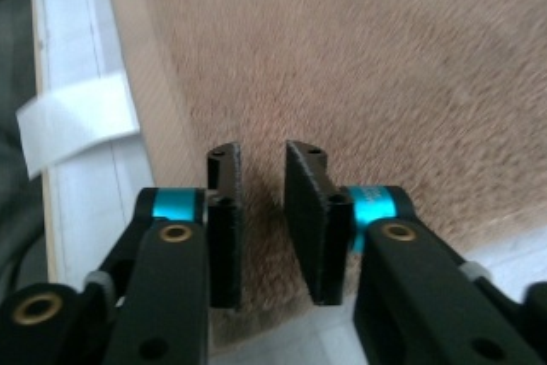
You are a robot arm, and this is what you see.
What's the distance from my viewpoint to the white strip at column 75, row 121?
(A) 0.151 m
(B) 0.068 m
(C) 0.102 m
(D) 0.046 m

A

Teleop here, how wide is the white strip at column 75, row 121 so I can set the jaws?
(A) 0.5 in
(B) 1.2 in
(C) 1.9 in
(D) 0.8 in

C

